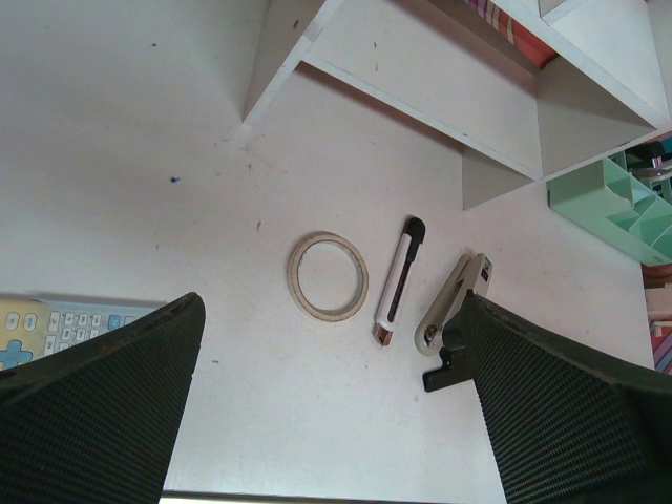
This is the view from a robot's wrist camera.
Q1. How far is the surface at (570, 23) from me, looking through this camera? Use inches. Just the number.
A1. 12.0

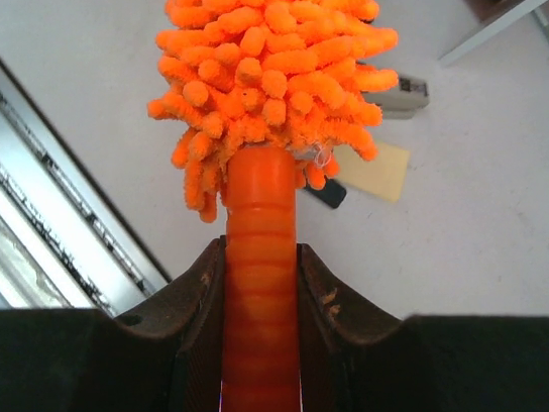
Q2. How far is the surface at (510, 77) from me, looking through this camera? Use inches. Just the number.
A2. 18.2

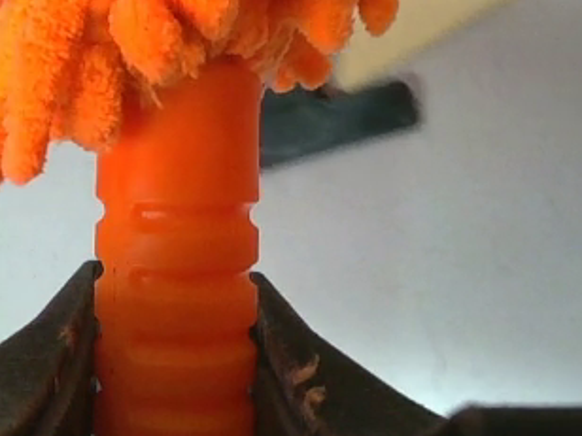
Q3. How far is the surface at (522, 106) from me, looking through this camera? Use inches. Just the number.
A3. 11.6

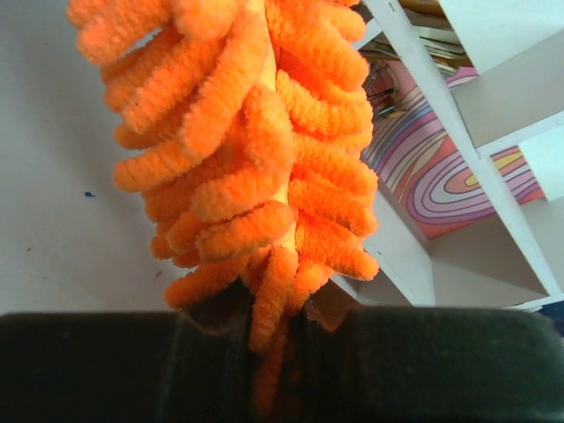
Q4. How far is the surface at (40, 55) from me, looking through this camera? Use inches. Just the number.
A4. 12.0

